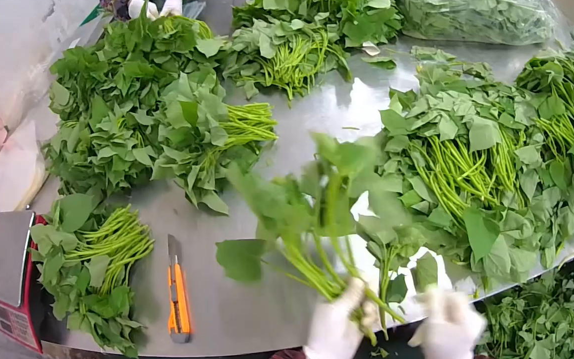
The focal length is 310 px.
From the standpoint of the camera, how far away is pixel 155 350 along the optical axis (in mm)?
474

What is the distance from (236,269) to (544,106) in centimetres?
60.8

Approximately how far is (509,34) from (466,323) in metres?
0.937

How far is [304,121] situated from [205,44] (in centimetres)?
34.2

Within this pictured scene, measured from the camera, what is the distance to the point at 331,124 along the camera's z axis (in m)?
0.692

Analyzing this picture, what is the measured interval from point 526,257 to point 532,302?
41.1 cm

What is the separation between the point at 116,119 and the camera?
628mm

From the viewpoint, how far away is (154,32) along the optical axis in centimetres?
64.2

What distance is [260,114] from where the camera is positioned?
0.633 metres

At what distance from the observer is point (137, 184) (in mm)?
653

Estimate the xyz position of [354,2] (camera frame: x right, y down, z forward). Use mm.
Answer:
(146, -454, 682)

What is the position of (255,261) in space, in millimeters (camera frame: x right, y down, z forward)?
(-43, 101, 376)

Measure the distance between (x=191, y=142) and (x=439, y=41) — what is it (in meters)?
0.794

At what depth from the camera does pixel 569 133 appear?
14.99 inches

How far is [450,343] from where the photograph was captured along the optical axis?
10.41 inches

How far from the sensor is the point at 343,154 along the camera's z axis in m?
0.353

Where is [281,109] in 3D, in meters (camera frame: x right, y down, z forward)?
(-0.017, -0.170, 0.745)

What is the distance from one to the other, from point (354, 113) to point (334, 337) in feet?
1.815
